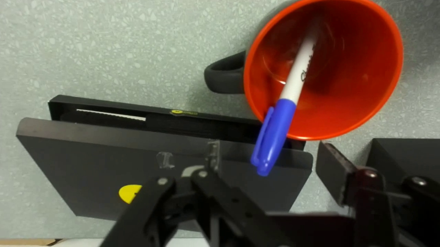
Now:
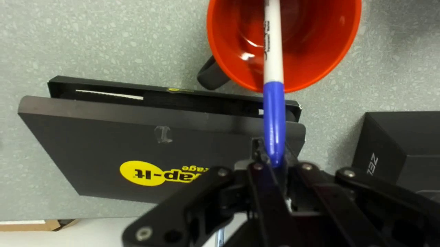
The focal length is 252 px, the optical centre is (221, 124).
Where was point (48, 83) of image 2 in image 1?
[49, 103]
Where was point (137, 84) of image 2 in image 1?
[139, 105]
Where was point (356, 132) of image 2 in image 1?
[363, 158]
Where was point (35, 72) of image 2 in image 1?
[36, 91]
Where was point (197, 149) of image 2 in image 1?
hidden
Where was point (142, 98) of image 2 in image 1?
[144, 119]
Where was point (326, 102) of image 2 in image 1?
hidden
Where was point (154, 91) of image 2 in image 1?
[157, 114]
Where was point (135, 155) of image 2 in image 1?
[135, 180]
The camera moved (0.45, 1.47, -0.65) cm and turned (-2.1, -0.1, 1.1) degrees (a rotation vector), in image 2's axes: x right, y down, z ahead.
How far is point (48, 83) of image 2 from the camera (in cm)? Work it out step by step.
Match in image 1: (49, 103)
Lens distortion: small
With the camera's turn undone = (49, 103) rotated by (2.1, 0.1, -1.1) degrees = (49, 97)
Disparity in y = 97 − 83 = 14 px
Pixels from centre = 97 − 124 = -27 px
Depth = (focal length × move down − pixels from centre × move ahead) ÷ disparity = (252 × 1.47 − (-27) × (-0.65)) ÷ 14 = (370.44 − 17.55) ÷ 14 = 352.89 ÷ 14 = 25.2 cm
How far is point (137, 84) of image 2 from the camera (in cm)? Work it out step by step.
Match in image 1: (139, 105)
Lens distortion: small
With the camera's turn undone = (139, 105) rotated by (2.1, 0.1, -1.1) degrees = (139, 97)
Disparity in y = 97 − 84 = 13 px
Pixels from centre = 97 − 124 = -27 px
Depth = (focal length × move down − pixels from centre × move ahead) ÷ disparity = (252 × 1.47 − (-27) × (-0.65)) ÷ 13 = (370.44 − 17.55) ÷ 13 = 352.89 ÷ 13 = 27.1 cm
